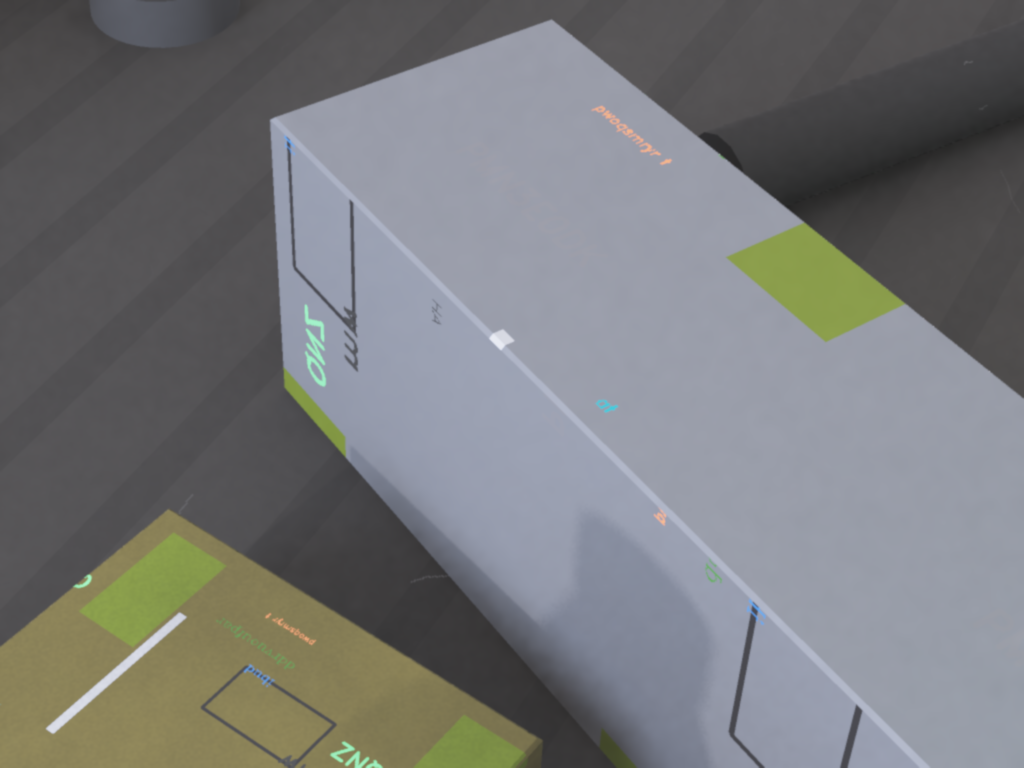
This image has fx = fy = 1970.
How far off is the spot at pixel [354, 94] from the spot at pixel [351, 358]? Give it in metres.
0.055 metres
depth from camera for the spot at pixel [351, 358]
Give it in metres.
0.411 metres
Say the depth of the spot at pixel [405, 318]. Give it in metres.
0.381 metres
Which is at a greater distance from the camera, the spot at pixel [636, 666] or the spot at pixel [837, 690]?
the spot at pixel [636, 666]
